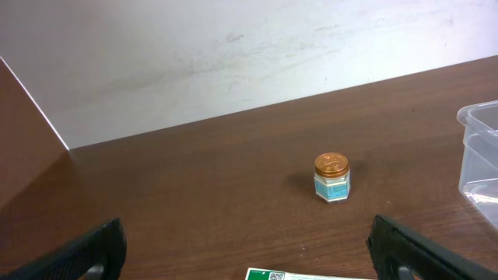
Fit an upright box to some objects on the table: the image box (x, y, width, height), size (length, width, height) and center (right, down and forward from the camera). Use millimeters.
1. small glass jar: [314, 152, 36, 50], [40, 29, 53], [103, 51, 314] mm

